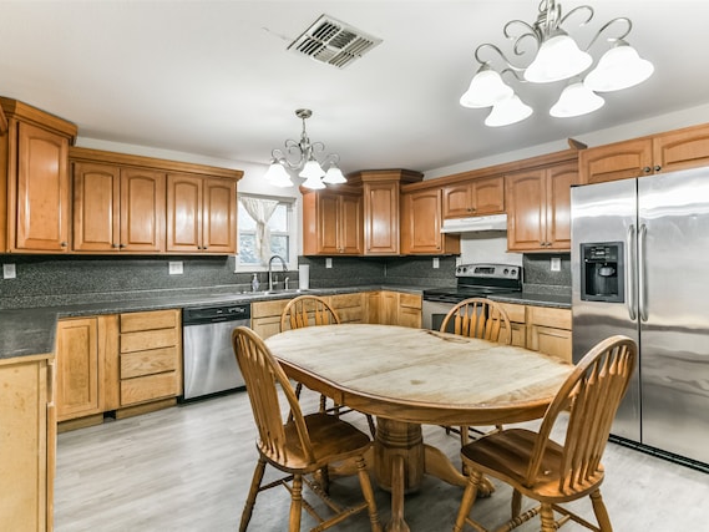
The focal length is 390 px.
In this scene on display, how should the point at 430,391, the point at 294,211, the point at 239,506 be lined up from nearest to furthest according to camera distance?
the point at 430,391 < the point at 239,506 < the point at 294,211

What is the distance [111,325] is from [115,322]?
37mm

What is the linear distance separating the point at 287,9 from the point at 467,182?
2.93 meters

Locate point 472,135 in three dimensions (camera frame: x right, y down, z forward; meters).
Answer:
(1.07, -1.18, 3.56)

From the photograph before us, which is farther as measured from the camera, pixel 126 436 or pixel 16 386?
pixel 126 436

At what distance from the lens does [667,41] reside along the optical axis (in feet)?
6.69

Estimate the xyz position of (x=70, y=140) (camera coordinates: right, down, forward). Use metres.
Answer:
(-2.29, -1.01, 3.14)

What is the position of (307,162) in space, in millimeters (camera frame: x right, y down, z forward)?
(-318, -694, 2637)

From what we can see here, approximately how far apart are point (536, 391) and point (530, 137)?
290 centimetres

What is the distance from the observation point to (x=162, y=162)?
140 inches

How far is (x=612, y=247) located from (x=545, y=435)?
6.35 ft

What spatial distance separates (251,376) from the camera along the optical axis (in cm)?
160

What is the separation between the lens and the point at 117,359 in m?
3.08

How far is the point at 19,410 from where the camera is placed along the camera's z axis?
5.20 ft

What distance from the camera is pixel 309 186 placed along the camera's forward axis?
2.67m

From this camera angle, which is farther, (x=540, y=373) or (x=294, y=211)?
(x=294, y=211)

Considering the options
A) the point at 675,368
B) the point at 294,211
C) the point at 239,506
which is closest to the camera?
the point at 239,506

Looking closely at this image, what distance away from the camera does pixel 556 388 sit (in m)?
1.53

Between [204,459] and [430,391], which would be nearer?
[430,391]

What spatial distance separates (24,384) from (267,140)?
262cm

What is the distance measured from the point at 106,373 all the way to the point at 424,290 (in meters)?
3.03

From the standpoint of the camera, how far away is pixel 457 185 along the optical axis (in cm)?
435

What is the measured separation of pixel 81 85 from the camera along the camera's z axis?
2411 mm
